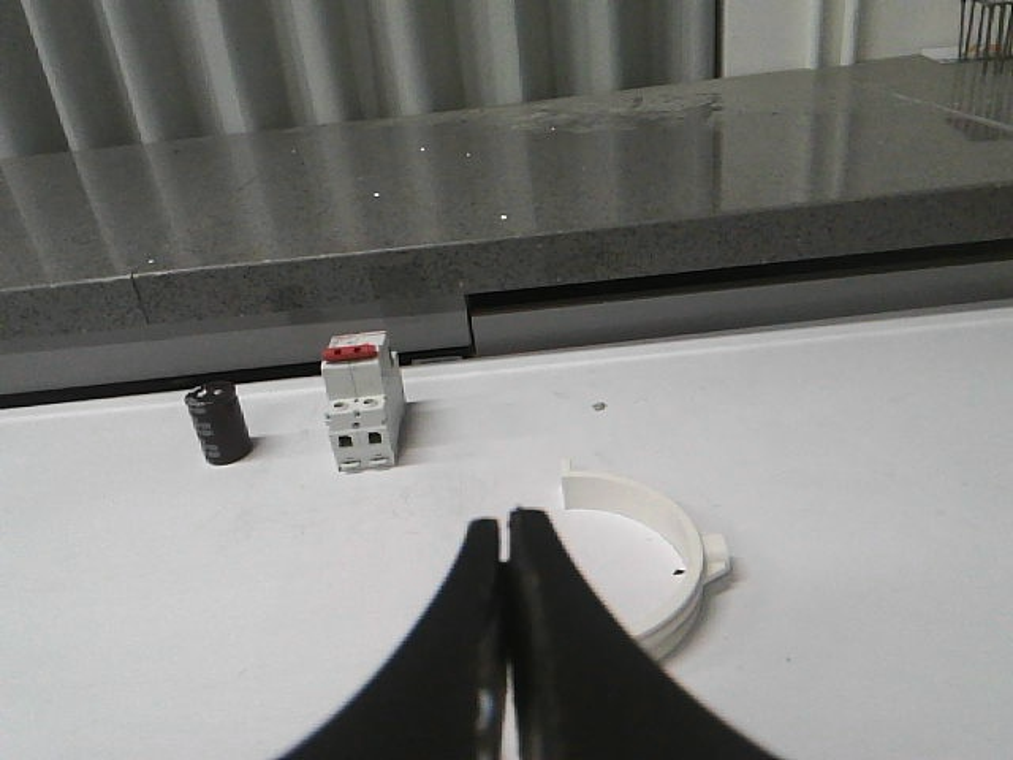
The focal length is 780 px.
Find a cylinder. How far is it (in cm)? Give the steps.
Location: (212, 404)
Edges: (206, 383), (232, 461)
Apparent size = sqrt((232 - 206)^2 + (461 - 383)^2) = 82 px
True size ≈ 5.2 cm
Distance = focal length * true size / apparent size = 780 * 5.2 / 82 = 49.5 cm
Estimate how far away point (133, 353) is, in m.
0.59
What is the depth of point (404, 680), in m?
0.07
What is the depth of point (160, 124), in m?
1.07
